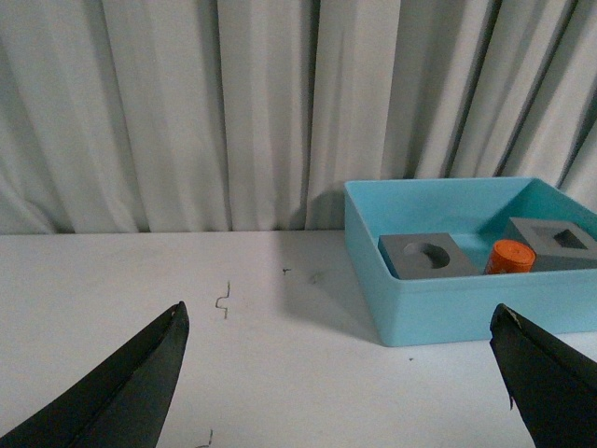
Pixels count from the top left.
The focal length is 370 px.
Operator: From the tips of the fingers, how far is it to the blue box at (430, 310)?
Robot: Roughly 31.1 cm.
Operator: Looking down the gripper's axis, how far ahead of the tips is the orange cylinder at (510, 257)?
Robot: Roughly 27.2 cm.
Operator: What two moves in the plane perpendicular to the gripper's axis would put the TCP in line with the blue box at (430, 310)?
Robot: Right by 12.6 cm / down by 19.2 cm.
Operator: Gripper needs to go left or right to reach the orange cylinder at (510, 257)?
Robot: Right.
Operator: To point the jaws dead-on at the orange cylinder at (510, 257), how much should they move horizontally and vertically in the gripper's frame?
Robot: Right by 23.4 cm / down by 16.9 cm.
